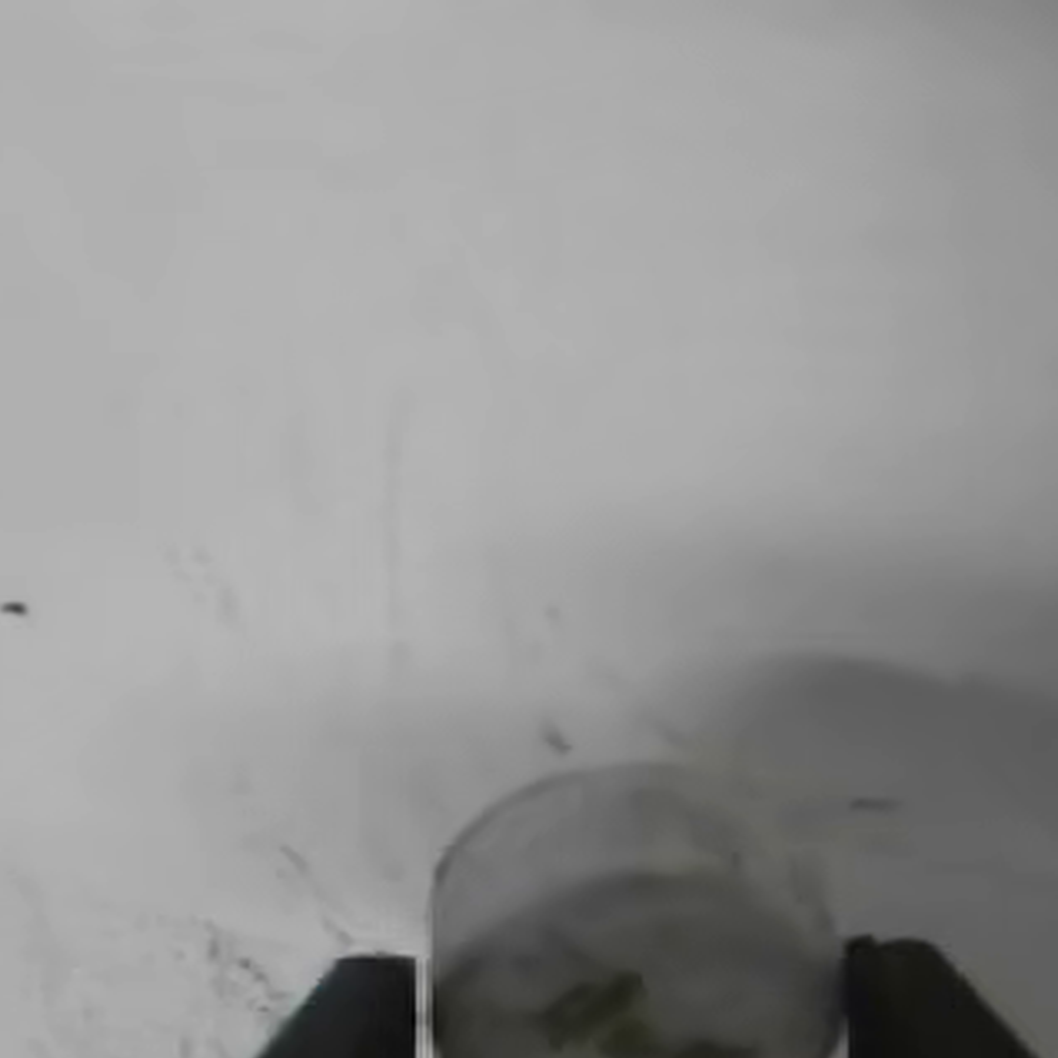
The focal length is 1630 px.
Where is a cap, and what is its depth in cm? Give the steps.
Position in the image: (640, 966)
Endpoints: (430, 959), (840, 959)
Size in the image = 840 − 430 = 410 px
Physical size ≈ 2.9 cm
Depth = focal length × physical size / size in the image = 1630 × 2.9 / 410 = 11.5 cm
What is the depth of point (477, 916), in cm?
11.2
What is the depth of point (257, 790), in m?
0.140
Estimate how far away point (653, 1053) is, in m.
0.110
